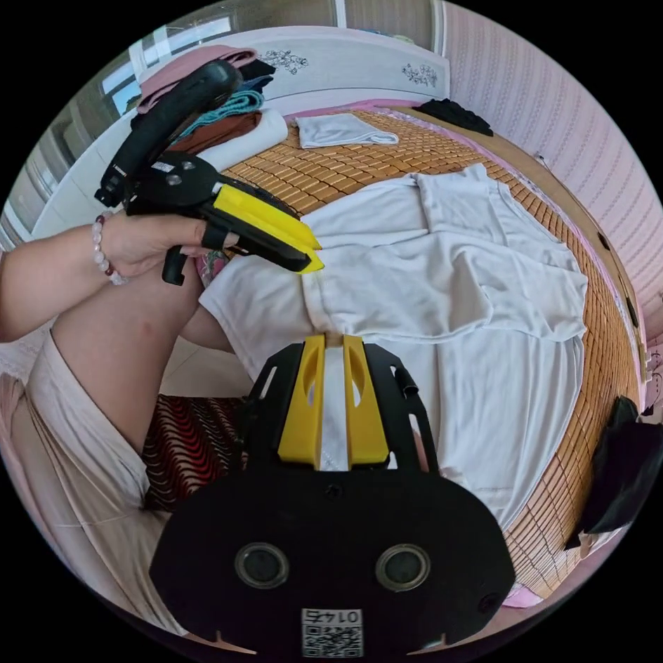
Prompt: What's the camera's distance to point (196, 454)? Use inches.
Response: About 9.4 in from the camera.

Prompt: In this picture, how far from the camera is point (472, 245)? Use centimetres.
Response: Point (472, 245) sits about 21.3 cm away.

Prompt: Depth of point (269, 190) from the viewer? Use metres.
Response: Roughly 0.277 m from the viewpoint.

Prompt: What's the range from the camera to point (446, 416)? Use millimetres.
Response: 149 mm or so.

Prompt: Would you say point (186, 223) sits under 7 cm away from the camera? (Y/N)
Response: N.

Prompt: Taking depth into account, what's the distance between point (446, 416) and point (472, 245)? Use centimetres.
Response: That's roughly 22.2 cm.

